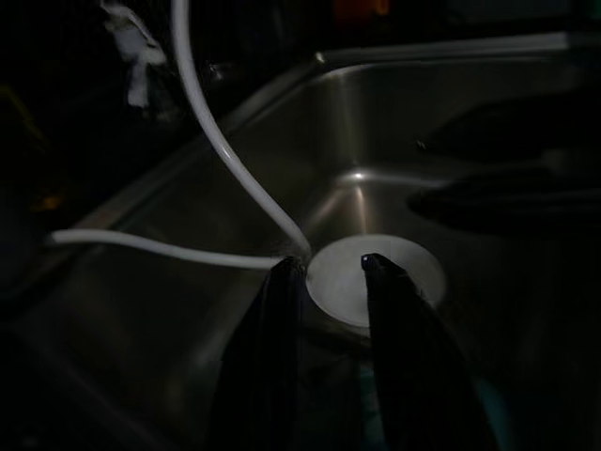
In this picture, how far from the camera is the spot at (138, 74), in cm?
39.5 cm

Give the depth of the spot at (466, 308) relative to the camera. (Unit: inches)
16.6 in

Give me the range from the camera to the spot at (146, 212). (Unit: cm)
36.9 cm

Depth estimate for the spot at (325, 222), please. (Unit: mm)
570 mm

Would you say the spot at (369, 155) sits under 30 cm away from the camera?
no

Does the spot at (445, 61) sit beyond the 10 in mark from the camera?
yes

